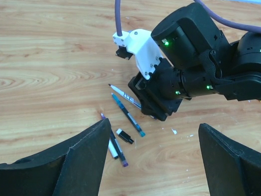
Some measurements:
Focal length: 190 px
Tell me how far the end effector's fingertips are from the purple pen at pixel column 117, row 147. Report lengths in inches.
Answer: 10.1 in
